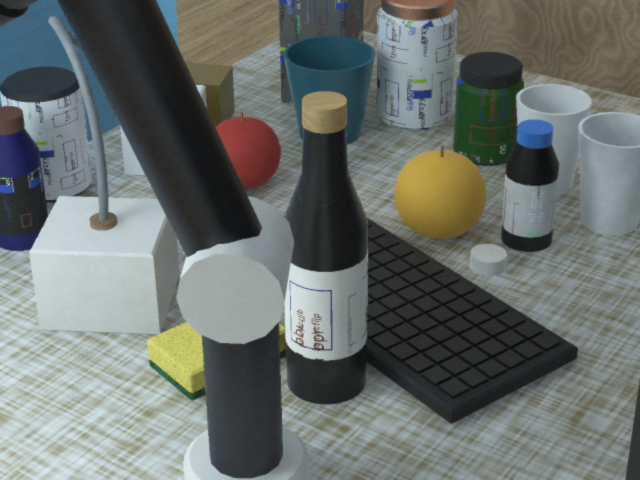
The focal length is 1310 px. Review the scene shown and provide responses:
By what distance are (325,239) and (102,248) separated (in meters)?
0.21

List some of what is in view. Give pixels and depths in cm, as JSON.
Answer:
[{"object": "jar", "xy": [487, 107], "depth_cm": 125.2}, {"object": "cup", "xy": [610, 172], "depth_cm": 113.4}]

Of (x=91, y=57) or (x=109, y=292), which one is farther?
(x=109, y=292)

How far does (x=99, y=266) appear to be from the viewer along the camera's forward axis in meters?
1.01

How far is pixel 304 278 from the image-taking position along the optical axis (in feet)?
3.00

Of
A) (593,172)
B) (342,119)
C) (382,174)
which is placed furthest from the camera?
(382,174)

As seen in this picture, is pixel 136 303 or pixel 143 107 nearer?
pixel 143 107

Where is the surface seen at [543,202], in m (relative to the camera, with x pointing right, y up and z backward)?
(0.192, 0.032, -1.126)

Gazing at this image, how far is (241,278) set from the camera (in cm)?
75.4

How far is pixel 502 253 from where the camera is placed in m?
1.12

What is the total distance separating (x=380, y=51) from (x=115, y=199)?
37.7 centimetres

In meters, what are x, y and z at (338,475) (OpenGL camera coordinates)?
(0.013, -0.161, -0.898)

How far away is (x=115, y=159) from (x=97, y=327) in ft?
1.00

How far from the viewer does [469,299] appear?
1054mm

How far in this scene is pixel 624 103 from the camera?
1.41 meters

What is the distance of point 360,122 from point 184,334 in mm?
409

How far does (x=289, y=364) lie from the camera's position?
3.180 ft

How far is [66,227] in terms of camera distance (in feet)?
3.42
